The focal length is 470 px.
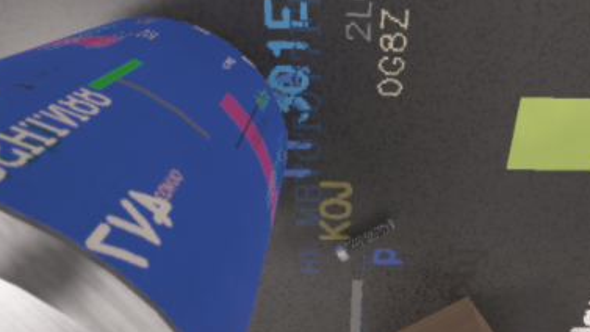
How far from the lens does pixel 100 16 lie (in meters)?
0.15

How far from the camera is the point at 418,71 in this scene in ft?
0.48

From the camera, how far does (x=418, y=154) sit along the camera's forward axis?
15.7cm

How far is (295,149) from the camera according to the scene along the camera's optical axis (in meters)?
0.16

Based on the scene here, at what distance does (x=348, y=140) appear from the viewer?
0.514ft

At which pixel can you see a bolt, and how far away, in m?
[362, 240], 0.166 m

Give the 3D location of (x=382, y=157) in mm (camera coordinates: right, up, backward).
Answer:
(30, 3, -158)

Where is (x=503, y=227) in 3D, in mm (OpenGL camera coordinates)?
(77, -23, -165)

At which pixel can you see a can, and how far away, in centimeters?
[60, 263], 5.1 centimeters

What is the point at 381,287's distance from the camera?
18.0 cm

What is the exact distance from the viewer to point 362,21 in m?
0.14

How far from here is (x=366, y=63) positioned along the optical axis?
0.15 m
